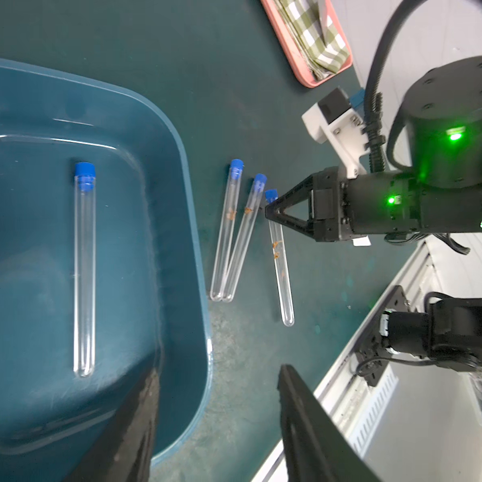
For the fingers to line up with the test tube located at (237, 166), the hand should shift 2.3 cm right.
Along the camera's viewing axis, the test tube located at (237, 166) is 32.7 cm out.
